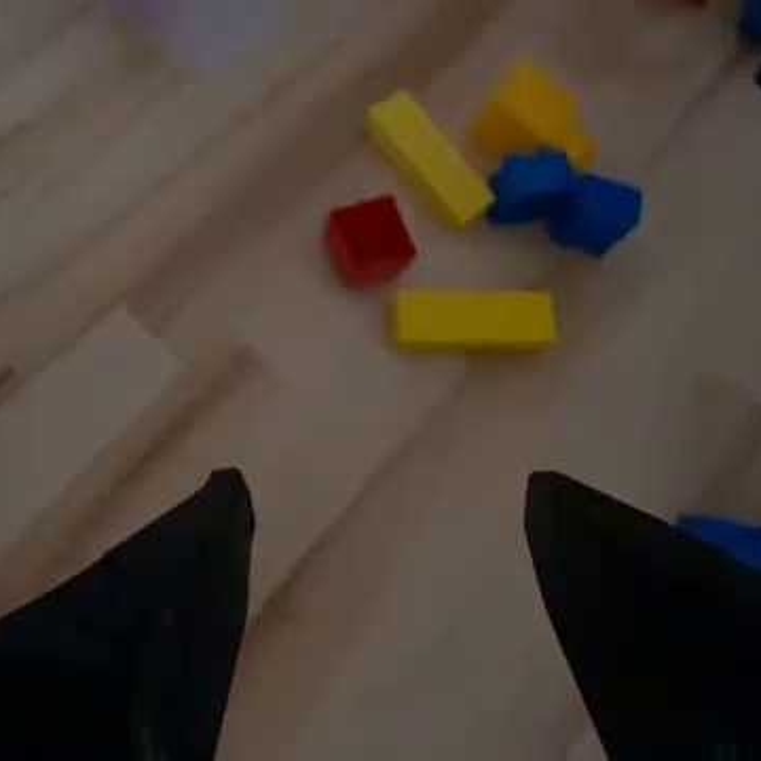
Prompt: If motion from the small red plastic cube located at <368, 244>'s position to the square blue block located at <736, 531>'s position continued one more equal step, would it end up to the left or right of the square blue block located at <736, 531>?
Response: Right

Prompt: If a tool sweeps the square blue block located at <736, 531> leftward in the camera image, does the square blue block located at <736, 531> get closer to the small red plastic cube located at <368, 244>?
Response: Yes

